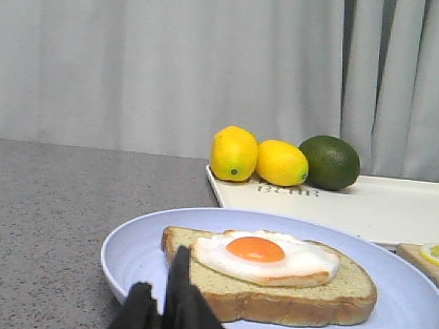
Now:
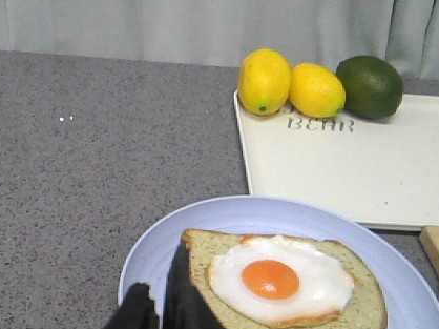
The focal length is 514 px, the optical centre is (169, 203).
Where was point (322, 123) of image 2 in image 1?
[290, 190]
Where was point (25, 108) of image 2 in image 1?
[6, 168]
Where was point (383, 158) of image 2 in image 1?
[350, 212]
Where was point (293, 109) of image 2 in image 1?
[261, 181]
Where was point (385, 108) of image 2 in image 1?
[345, 177]
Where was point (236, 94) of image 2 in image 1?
[209, 166]
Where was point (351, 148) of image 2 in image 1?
[319, 205]
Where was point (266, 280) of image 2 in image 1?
[251, 250]
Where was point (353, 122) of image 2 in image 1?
[317, 191]
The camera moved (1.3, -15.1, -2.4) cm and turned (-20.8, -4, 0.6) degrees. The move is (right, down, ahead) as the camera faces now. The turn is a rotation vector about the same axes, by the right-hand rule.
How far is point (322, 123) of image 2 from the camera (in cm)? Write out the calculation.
Match in image 1: (290, 190)
Lens distortion: small
Corrected for the turn = (290, 190) rotated by (20.8, 4, -0.6) degrees = (339, -11)
Parallax in y = -11 - 123 = -134 px
Pixels from centre = -11 - 203 = -214 px
Depth = (focal length × move down - pixels from centre × move ahead) / parallax = (514 × (-15.1) - (-214) × (-2.4)) / (-134) = (-7761.4 - 513.6) / (-134) = -8275 / (-134) = 61.8 cm
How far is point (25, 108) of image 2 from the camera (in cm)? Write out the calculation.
Match in image 1: (6, 168)
Lens distortion: small
Corrected for the turn = (6, 168) rotated by (20.8, 4, -0.6) degrees = (30, -29)
Parallax in y = -29 - 108 = -137 px
Pixels from centre = -29 - 203 = -232 px
Depth = (focal length × move down - pixels from centre × move ahead) / parallax = (514 × (-15.1) - (-232) × (-2.4)) / (-137) = (-7761.4 - 556.8) / (-137) = -8318.2 / (-137) = 60.7 cm
